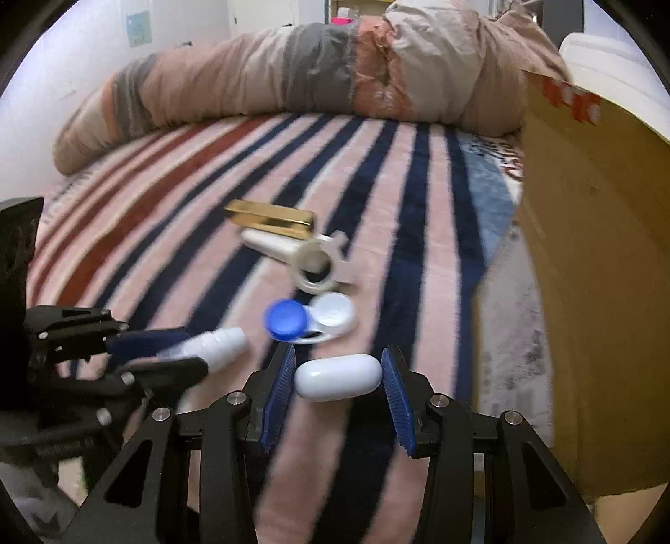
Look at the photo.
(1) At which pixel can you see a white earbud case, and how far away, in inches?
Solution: (338,377), 4.3 inches
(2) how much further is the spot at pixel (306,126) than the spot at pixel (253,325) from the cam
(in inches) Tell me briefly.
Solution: The spot at pixel (306,126) is farther by 10.1 inches.
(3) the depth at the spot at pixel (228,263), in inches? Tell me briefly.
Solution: Its depth is about 8.6 inches.
